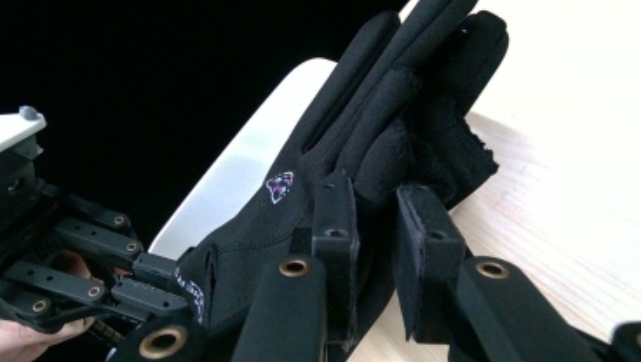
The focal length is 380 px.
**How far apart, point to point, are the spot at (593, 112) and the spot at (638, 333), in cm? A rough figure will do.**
About 29 cm.

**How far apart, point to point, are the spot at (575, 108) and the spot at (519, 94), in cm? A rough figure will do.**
About 5 cm.

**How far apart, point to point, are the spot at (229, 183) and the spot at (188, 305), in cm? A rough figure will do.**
About 22 cm.

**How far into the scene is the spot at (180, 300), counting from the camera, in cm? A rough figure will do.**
Depth: 19 cm.

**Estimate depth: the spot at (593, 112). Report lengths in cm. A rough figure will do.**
It's 28 cm away.

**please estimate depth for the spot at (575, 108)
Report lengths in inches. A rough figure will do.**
I'd estimate 11 in.

